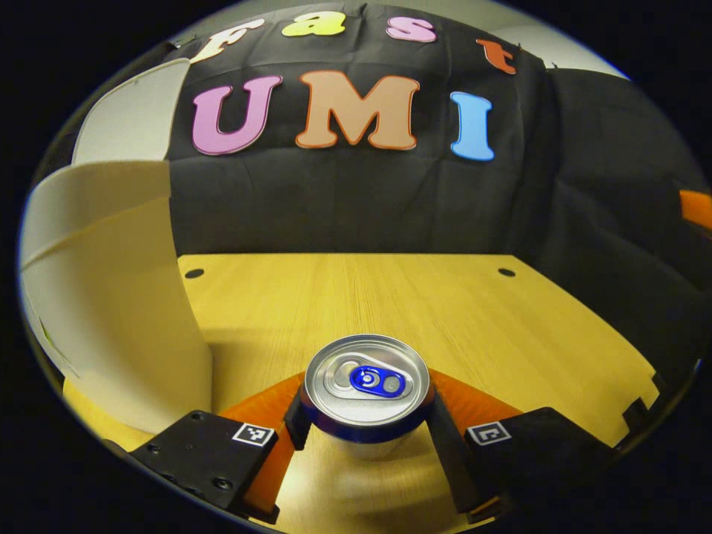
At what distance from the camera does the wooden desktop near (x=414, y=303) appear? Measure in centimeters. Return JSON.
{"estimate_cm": 43.6}
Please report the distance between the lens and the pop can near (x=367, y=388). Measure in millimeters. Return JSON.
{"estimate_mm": 104}
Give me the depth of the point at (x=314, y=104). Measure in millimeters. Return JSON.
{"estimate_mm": 509}
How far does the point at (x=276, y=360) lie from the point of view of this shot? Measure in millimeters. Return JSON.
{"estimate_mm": 278}
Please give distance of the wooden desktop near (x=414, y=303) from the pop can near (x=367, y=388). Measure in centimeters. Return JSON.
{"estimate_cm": 34.9}
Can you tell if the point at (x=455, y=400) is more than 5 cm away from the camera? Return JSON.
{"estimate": true}
